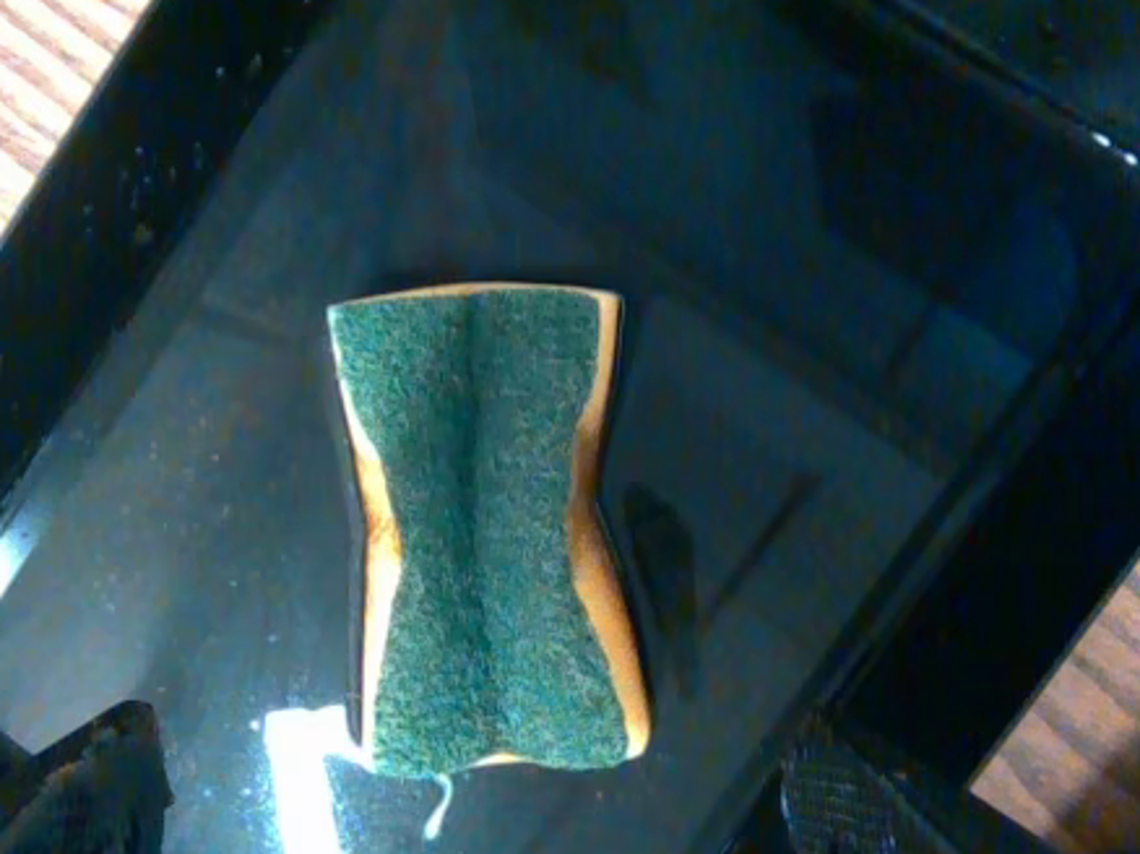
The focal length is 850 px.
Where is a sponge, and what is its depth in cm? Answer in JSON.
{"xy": [493, 529], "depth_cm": 15.2}
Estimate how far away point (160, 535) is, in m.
0.19
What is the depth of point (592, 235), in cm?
18.0
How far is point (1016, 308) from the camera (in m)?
0.17
